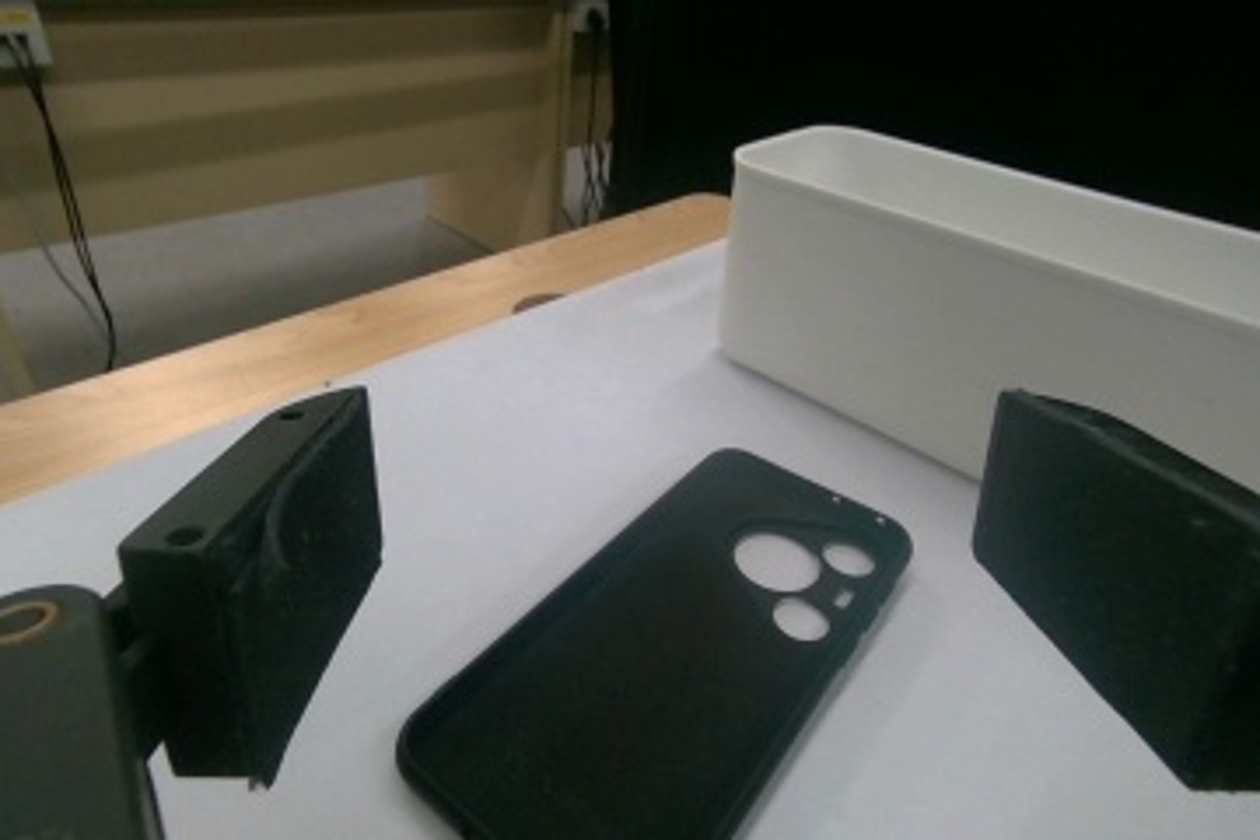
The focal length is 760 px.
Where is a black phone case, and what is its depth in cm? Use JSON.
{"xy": [610, 729], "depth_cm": 20.0}
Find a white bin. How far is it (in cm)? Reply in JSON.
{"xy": [939, 281], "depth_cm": 27.0}
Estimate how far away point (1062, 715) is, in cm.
21.5
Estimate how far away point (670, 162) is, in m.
1.400
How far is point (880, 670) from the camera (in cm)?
22.4
